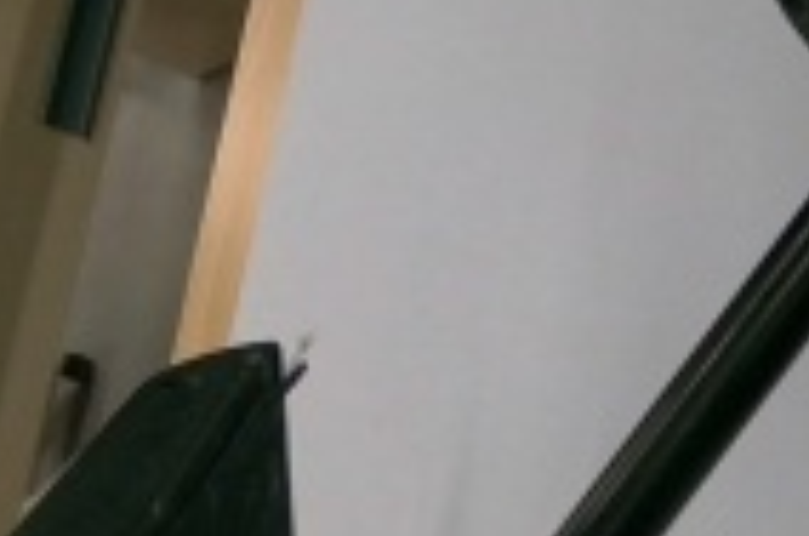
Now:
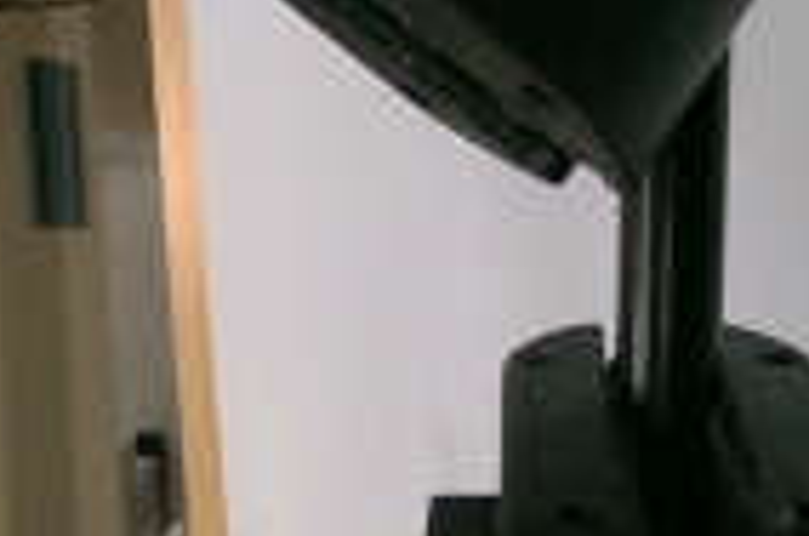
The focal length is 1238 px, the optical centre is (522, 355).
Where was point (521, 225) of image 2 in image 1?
[608, 256]
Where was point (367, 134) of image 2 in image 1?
[471, 130]
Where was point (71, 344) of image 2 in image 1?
[41, 248]
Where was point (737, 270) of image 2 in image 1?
out of view
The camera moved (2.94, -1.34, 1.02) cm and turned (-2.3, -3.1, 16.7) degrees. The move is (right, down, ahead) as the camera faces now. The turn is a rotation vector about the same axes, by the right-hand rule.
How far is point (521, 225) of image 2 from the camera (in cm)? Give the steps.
Match in image 1: (608, 256)
Lens distortion: small
With the camera's turn undone = (608, 256) rotated by (2.3, 3.1, -16.7) degrees = (636, 175)
Shift in x = 636 − 521 = 115 px
Pixels from centre = 636 − 522 = 114 px
Depth = (focal length × move right − pixels from centre × move ahead) / shift = (1238 × 2.94 − 114 × 1.02) / 115 = (3639.72 − 116.28) / 115 = 3523.44 / 115 = 30.6 cm
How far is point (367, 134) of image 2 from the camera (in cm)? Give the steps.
Match in image 1: (471, 130)
Lens distortion: small
With the camera's turn undone = (471, 130) rotated by (2.3, 3.1, -16.7) degrees = (467, 94)
Shift in x = 467 − 367 = 100 px
Pixels from centre = 467 − 522 = -55 px
Depth = (focal length × move right − pixels from centre × move ahead) / shift = (1238 × 2.94 − (-55) × 1.02) / 100 = (3639.72 − (-56.1)) / 100 = 3695.82 / 100 = 37.0 cm
